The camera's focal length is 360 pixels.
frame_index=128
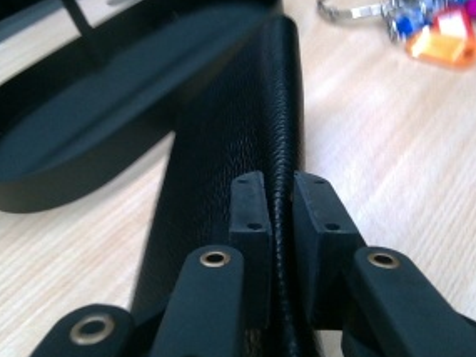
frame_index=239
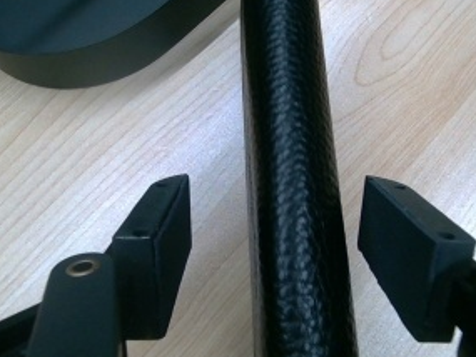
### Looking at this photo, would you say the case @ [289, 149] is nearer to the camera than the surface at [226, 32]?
yes

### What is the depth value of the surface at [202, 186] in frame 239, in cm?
17.9 cm

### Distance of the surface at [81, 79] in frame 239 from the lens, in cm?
19.5 cm

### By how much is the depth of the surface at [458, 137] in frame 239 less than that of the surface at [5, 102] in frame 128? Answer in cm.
12.6 cm

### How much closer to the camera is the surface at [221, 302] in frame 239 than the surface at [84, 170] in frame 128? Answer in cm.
5.9 cm

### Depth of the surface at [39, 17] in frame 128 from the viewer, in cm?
147.6 cm

